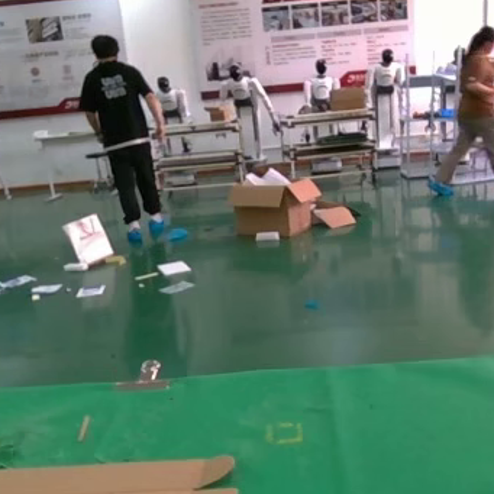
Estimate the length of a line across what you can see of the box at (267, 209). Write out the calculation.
Real size: about 60.9 cm
Endpoints: (234, 212), (311, 207)
Apparent size = sqrt((311 - 234)^2 + (212 - 207)^2) = 77 px
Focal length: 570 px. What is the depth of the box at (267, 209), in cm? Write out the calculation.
Depth = focal length * real size / apparent size = 570 * 60.9 / 77 = 450.8 cm
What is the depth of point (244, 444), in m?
0.614
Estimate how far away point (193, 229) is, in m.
5.202
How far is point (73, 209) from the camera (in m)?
6.295
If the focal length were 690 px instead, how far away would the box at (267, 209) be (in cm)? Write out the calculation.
Depth = focal length * real size / apparent size = 690 * 60.9 / 77 = 545.7 cm
